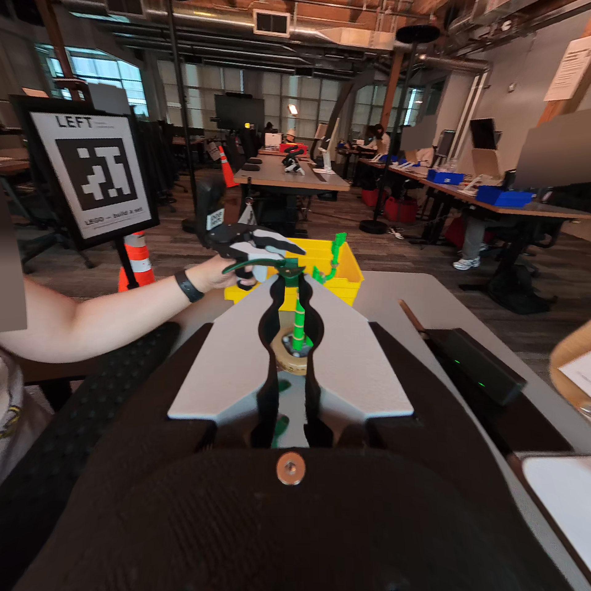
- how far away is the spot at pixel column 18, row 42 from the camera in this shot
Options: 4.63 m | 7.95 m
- 4.63 m
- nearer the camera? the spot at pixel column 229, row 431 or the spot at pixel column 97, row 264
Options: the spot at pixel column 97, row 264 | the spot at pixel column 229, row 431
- the spot at pixel column 229, row 431
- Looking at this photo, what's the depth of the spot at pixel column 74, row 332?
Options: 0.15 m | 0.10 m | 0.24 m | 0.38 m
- 0.38 m
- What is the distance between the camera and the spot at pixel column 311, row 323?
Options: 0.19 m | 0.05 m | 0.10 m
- 0.10 m
